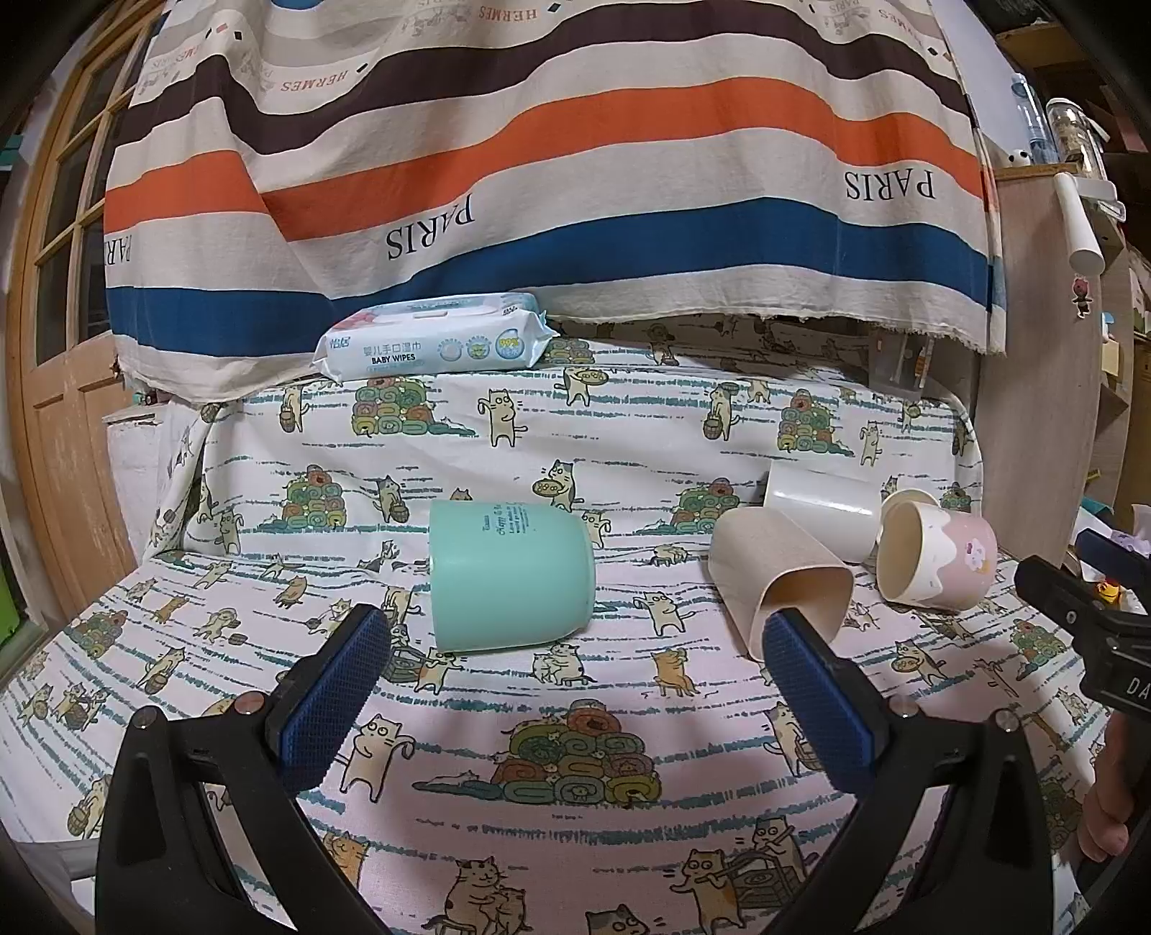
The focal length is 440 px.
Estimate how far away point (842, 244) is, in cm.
35.6
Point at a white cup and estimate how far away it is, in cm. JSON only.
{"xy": [836, 511], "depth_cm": 33.5}
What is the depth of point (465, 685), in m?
0.22
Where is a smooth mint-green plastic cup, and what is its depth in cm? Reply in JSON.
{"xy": [513, 569], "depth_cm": 22.2}
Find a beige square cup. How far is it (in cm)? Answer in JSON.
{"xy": [765, 566], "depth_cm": 23.9}
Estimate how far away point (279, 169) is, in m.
0.28
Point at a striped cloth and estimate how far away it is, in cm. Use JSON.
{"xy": [314, 160], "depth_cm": 28.9}
